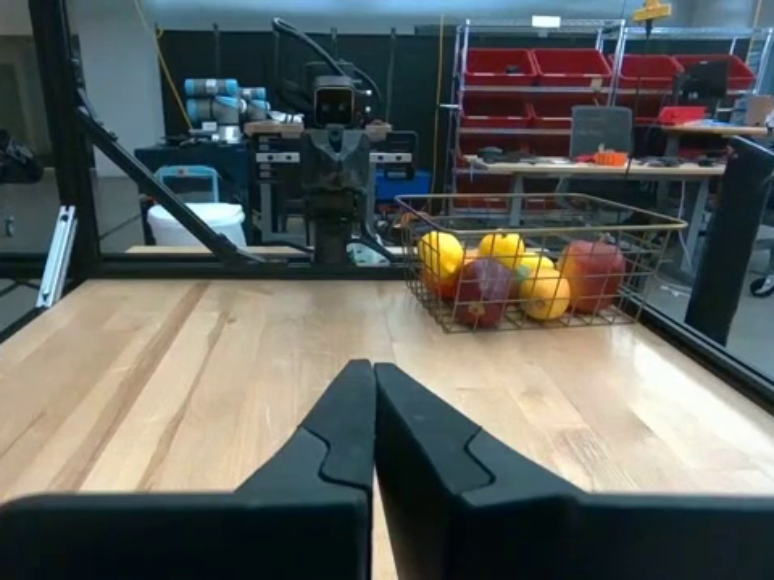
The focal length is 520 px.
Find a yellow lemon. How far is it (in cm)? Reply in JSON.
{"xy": [502, 247], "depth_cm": 62.8}
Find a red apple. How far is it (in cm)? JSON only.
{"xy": [590, 258], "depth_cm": 61.6}
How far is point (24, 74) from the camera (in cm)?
502.4
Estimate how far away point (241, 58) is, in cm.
457.3
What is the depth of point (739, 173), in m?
1.703
